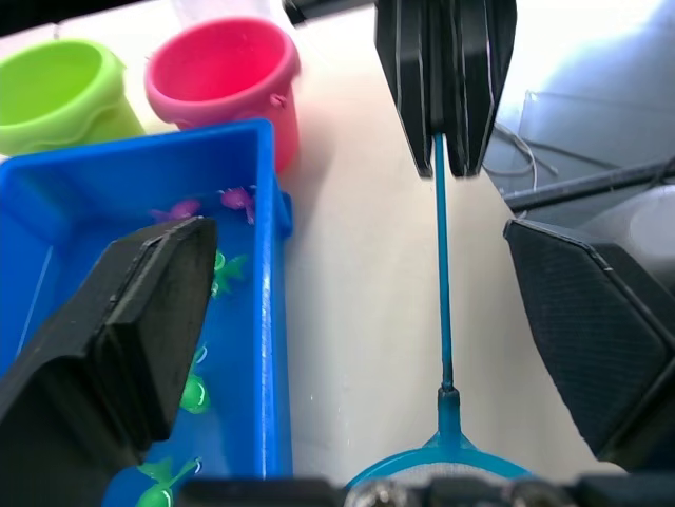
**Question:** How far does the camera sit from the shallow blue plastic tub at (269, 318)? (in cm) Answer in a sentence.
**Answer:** Seen from the camera, the shallow blue plastic tub at (269, 318) lies at a depth of 20.9 centimeters.

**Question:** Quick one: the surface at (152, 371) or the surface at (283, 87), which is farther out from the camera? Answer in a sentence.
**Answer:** Between the surface at (283, 87) and the surface at (152, 371), the object deeper in the scene is the surface at (283, 87).

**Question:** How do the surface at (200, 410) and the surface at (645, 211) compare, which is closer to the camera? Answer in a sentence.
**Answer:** Between the surface at (200, 410) and the surface at (645, 211), the one closer to the camera is the surface at (200, 410).

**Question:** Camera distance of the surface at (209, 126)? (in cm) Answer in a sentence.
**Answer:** The distance between the lens and the surface at (209, 126) is 29.4 centimeters.

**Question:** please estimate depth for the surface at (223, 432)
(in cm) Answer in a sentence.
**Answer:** The camera sees the surface at (223, 432) at a depth of 24.0 centimeters.

